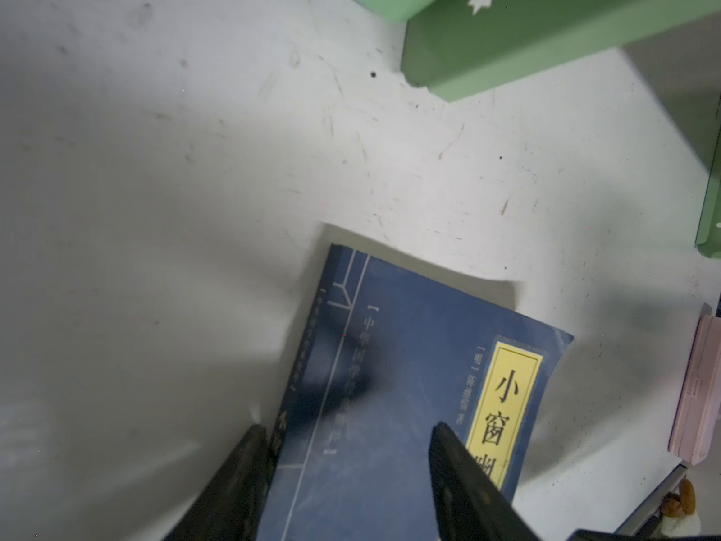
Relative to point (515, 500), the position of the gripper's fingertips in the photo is higher.
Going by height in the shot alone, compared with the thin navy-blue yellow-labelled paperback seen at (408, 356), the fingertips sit lower.
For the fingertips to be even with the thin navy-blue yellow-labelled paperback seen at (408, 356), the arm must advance 0.022 m.
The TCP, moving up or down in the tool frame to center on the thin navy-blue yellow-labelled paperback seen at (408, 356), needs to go 0.011 m up.
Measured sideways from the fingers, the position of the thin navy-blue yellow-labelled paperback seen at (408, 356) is 0.023 m right.
